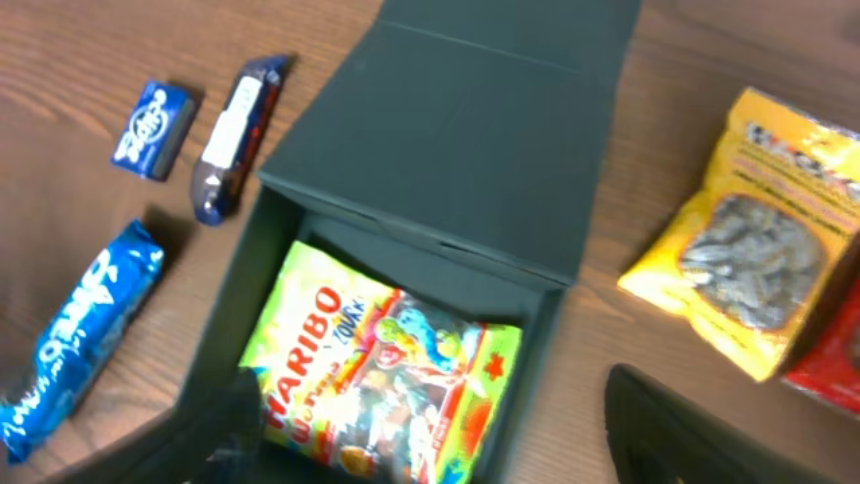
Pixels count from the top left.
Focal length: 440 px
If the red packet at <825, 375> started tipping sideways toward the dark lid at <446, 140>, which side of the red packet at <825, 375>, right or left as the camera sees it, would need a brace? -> left
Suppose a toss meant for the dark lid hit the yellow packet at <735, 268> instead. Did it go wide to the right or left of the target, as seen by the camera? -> right
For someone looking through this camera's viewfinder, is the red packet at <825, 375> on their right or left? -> right
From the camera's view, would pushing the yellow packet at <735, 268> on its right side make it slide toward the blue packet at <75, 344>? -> yes
